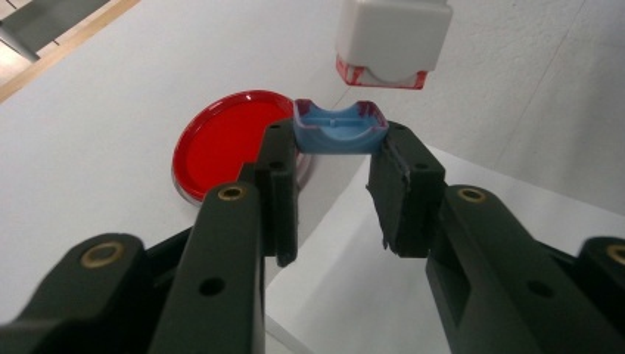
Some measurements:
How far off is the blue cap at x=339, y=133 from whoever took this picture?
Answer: Roughly 3.4 in
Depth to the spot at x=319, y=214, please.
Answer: Roughly 6.1 in
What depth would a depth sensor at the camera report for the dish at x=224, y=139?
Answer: Roughly 7.1 in
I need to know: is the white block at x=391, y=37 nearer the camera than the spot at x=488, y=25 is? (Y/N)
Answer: Y
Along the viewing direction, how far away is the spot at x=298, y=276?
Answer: Roughly 5.5 in
